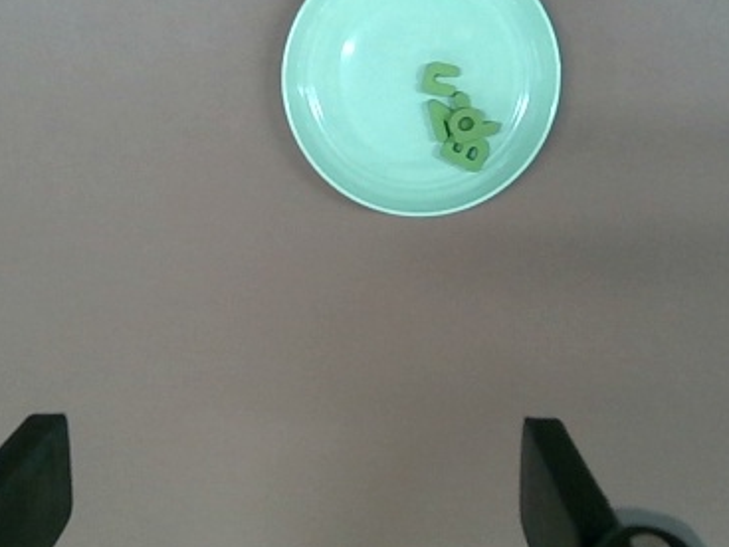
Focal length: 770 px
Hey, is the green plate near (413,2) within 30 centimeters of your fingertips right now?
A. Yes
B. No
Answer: B. No
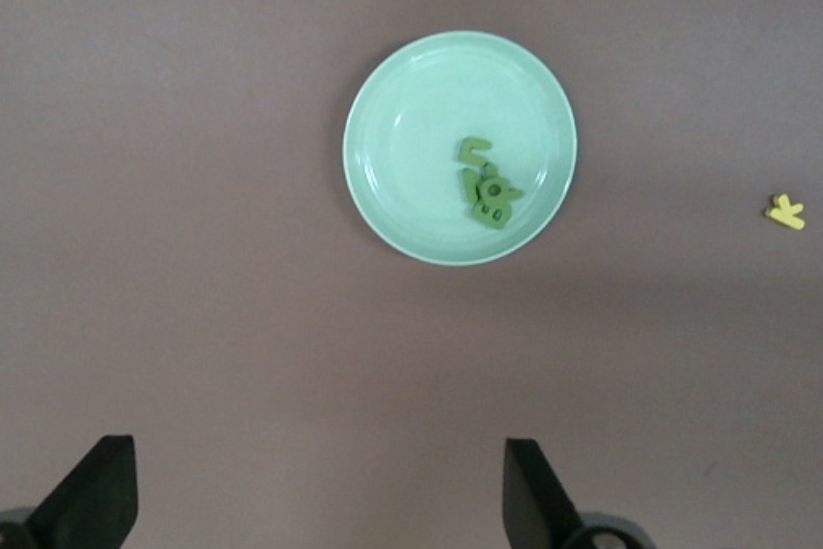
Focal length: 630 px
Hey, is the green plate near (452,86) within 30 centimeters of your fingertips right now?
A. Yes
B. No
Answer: B. No
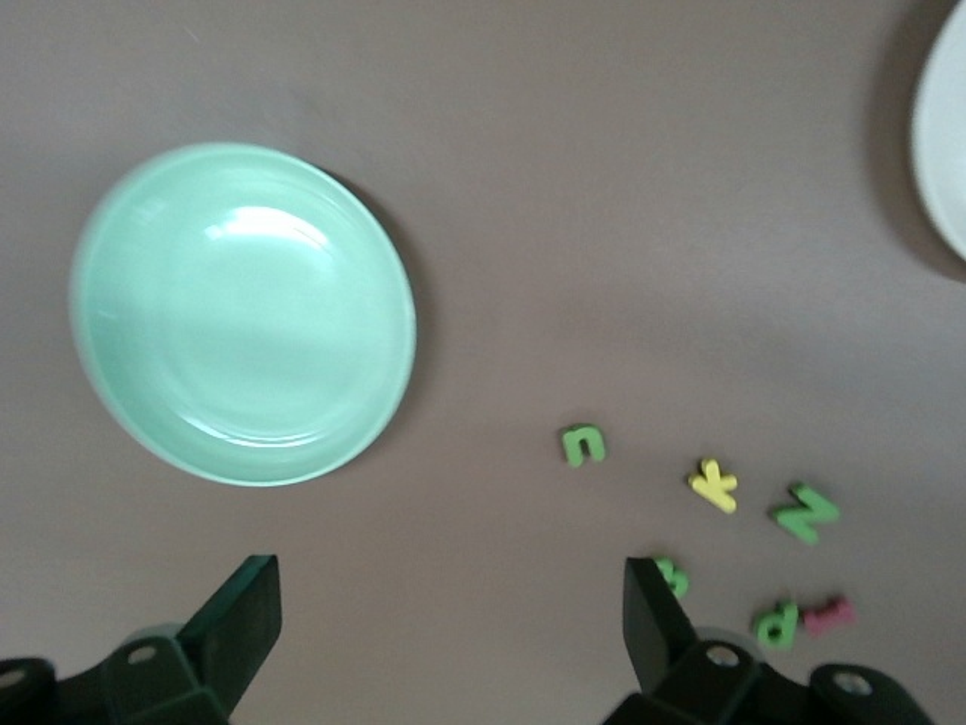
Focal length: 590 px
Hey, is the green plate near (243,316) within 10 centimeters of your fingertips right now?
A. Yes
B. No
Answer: B. No
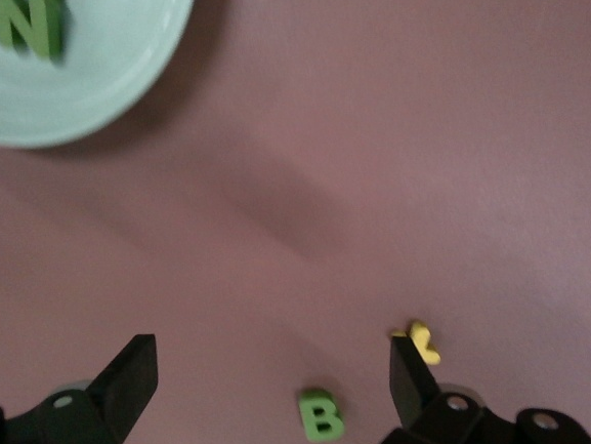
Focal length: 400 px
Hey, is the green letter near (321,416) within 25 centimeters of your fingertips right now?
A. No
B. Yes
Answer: B. Yes
